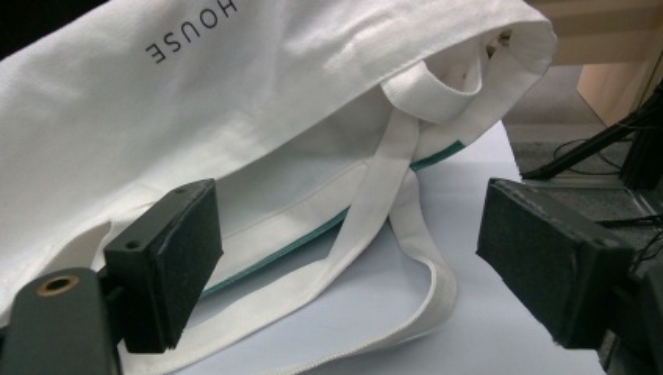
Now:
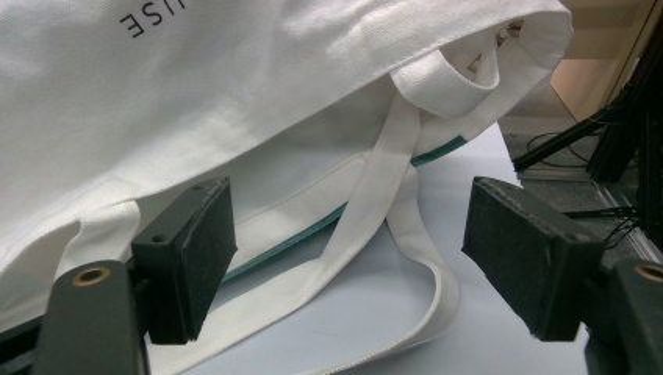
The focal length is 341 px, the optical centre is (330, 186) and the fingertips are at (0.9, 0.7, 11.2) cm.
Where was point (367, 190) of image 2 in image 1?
[368, 193]
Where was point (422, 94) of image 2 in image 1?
[410, 102]
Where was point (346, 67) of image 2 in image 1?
[341, 81]
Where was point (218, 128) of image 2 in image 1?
[230, 140]
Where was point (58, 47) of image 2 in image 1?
[95, 75]
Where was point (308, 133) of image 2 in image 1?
[314, 143]
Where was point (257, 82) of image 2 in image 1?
[264, 97]
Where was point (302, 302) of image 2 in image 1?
[309, 299]
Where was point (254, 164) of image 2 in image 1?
[264, 173]
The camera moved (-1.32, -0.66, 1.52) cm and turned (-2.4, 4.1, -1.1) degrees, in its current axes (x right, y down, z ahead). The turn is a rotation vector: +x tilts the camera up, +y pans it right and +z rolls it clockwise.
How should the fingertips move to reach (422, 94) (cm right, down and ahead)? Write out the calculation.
Match in image 1: (410, 102)
Lens distortion: small
Without the rotation = (410, 102) rotated by (2.4, -4.1, 1.1) degrees = (387, 89)
Shift in x = 387 - 422 = -35 px
Pixels from centre = 387 - 330 = 57 px
Depth = (focal length · move right - pixels from centre · move ahead) / shift = (341 · (-1.32) - 57 · 1.52) / (-35) = (-450.12 - 86.64) / (-35) = -536.76 / (-35) = 15.3 cm
Right of the camera = (x - centre x) · depth / focal length = (422 - 330) · 15.3 / 341 = 4.1 cm
Down from the camera = (y - centre y) · depth / focal length = (94 - 186) · 15.3 / 341 = -4.1 cm
From the fingertips = (right, down, depth) - fingertips = (4.1, -4.1, 15.3) - (0.9, 0.7, 11.2) = (3.2, -4.8, 4.1) cm
Would closing now pinch that exact spot? no
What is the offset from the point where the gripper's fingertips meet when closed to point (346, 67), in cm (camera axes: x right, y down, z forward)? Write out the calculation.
Match in image 1: (341, 81)
Lens distortion: small
Without the rotation = (341, 81) rotated by (2.4, -4.1, 1.1) degrees = (319, 65)
Shift in x = 319 - 346 = -27 px
Pixels from centre = 319 - 330 = -11 px
Depth = (focal length · move right - pixels from centre · move ahead) / shift = (341 · (-1.32) - (-11) · 1.52) / (-27) = (-450.12 - (-16.72)) / (-27) = -433.4 / (-27) = 16.1 cm
Right of the camera = (x - centre x) · depth / focal length = (346 - 330) · 16.1 / 341 = 0.8 cm
Down from the camera = (y - centre y) · depth / focal length = (67 - 186) · 16.1 / 341 = -5.6 cm
From the fingertips = (right, down, depth) - fingertips = (0.8, -5.6, 16.1) - (0.9, 0.7, 11.2) = (-0.1, -6.3, 4.9) cm
Would closing now pinch that exact spot? no
